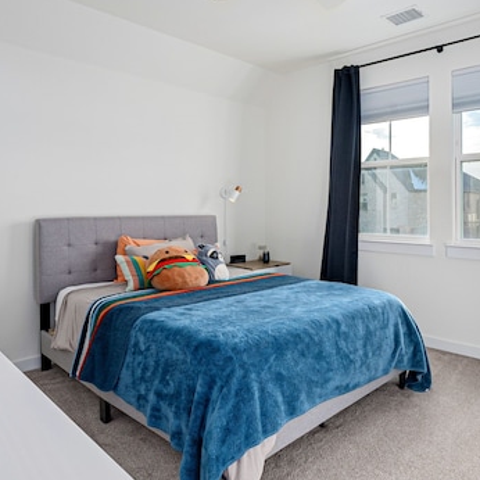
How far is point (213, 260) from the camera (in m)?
3.33
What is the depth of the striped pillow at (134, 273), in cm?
296.1
